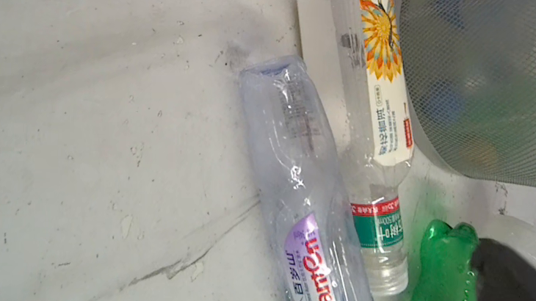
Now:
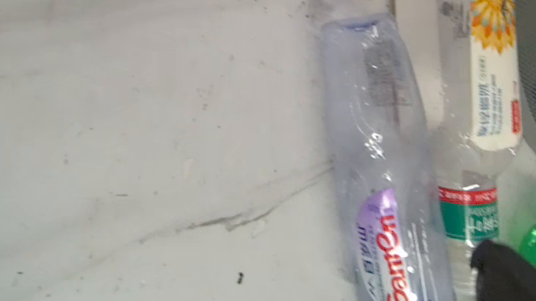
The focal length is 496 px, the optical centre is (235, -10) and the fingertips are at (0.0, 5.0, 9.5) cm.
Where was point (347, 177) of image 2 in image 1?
[273, 208]
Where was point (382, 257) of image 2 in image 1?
[309, 277]
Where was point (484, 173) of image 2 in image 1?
[387, 185]
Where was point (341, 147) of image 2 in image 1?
[266, 181]
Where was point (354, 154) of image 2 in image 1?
[277, 186]
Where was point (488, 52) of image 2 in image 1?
[381, 81]
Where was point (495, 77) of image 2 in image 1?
[389, 101]
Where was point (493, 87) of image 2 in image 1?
[387, 111]
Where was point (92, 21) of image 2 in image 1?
[22, 97]
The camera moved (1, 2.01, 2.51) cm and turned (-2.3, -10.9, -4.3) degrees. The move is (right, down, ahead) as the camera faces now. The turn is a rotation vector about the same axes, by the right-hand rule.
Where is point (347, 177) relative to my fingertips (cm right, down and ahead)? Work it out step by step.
In image 1: (273, 208)
Lens distortion: small, but non-square pixels can throw off triangulation
Depth ≈ 27.8 cm
Right of the camera ≈ 6.3 cm
Down from the camera ≈ 9.8 cm
Offset = (right, down, depth) − fingertips = (6.3, 9.8, 27.8) − (0.0, 5.0, 9.5) = (6.3, 4.8, 18.3) cm
Is that point where the fingertips would close? no
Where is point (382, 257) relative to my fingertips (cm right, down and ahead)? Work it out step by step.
In image 1: (309, 277)
Lens distortion: small, but non-square pixels can throw off triangulation
Depth ≈ 26.5 cm
Right of the camera ≈ 7.8 cm
Down from the camera ≈ 13.4 cm
Offset = (right, down, depth) − fingertips = (7.8, 13.4, 26.5) − (0.0, 5.0, 9.5) = (7.8, 8.4, 17.0) cm
Is that point where the fingertips would close? no
